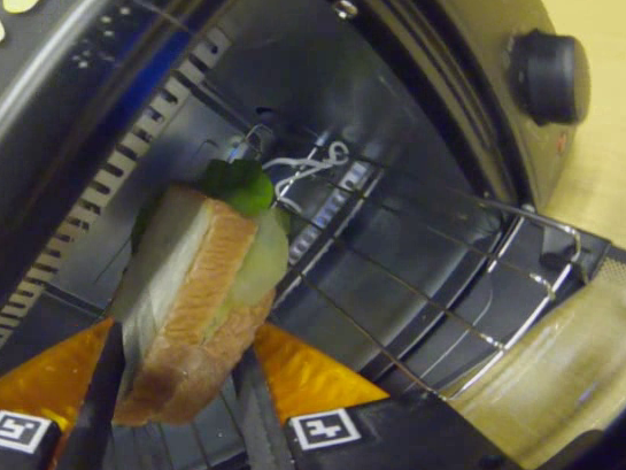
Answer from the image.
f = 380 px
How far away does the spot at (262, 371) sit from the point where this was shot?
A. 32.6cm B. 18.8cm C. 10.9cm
C

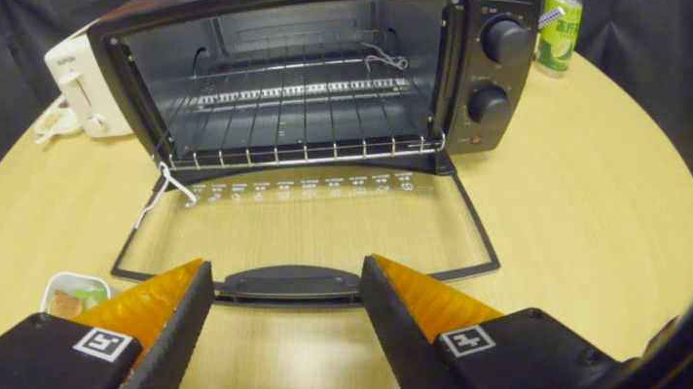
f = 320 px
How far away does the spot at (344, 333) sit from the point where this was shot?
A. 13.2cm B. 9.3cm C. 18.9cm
C

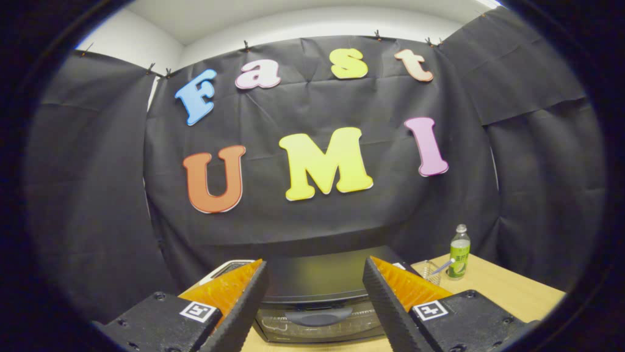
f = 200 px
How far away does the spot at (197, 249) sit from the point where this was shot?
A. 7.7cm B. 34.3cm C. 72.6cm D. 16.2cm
C

